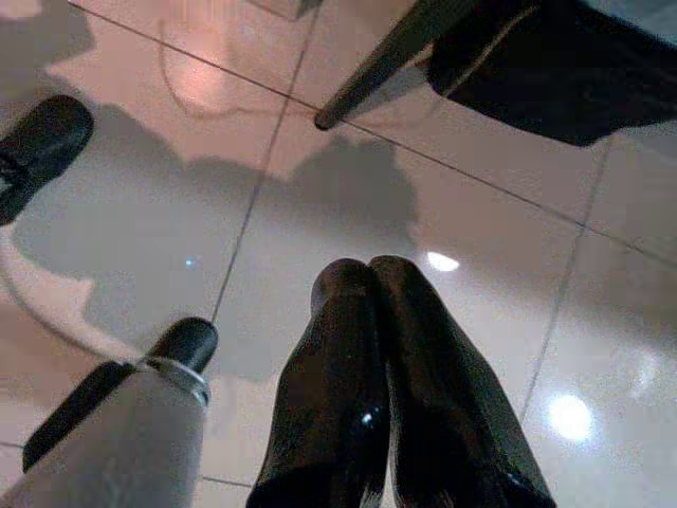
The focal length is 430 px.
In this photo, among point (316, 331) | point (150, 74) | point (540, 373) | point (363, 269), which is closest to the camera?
point (316, 331)

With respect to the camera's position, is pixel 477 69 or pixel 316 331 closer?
pixel 316 331

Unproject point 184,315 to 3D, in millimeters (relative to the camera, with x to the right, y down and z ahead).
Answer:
(-223, 95, 628)

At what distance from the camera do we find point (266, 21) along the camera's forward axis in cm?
61.3

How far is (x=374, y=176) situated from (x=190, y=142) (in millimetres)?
273

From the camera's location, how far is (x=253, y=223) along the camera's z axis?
62.9cm

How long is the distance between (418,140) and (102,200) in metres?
0.47

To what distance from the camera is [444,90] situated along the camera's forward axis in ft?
2.23

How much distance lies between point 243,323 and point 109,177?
275 mm

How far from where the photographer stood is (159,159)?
59.2 cm

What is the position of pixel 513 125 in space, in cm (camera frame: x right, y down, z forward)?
(30.5, -21.7, 73.9)

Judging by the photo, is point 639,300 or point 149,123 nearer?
point 149,123

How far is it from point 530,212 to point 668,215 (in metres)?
0.35

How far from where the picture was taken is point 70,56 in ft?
1.81

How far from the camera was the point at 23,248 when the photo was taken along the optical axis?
0.57m

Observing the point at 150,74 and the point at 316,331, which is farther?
the point at 150,74

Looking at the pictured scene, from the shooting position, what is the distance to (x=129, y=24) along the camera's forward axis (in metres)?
0.57

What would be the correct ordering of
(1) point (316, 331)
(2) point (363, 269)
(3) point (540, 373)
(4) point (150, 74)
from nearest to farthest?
(1) point (316, 331) < (2) point (363, 269) < (4) point (150, 74) < (3) point (540, 373)

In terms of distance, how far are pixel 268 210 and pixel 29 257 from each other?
0.32 meters

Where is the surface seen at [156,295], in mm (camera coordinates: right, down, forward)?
(-260, 65, 615)

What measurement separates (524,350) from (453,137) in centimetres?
41.0

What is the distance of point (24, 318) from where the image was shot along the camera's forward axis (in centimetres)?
57.7

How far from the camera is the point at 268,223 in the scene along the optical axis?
634 mm
